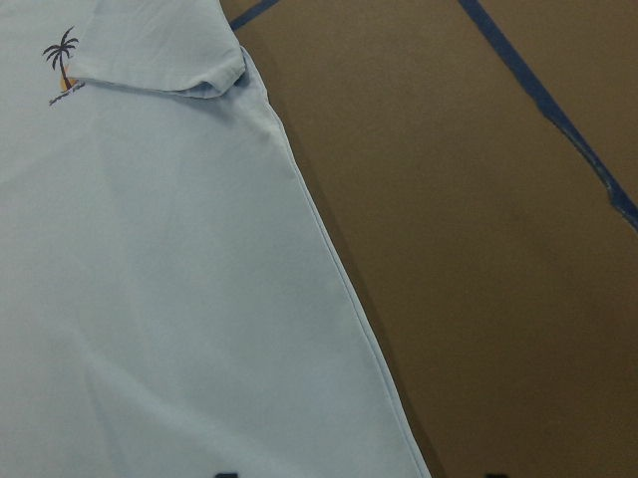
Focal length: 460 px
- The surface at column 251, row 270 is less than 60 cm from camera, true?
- yes
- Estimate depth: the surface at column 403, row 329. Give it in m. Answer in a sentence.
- Relative to the camera, the surface at column 403, row 329 sits at a depth of 0.270 m.
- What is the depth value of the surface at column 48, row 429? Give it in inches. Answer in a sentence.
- The surface at column 48, row 429 sits 12.9 in from the camera.
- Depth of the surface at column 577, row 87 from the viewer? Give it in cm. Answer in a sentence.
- From the viewpoint of this photo, the surface at column 577, row 87 is 27.1 cm away.
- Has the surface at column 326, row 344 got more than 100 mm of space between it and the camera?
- yes
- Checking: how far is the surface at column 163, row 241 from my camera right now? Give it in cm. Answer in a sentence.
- The camera is separated from the surface at column 163, row 241 by 33.4 cm.
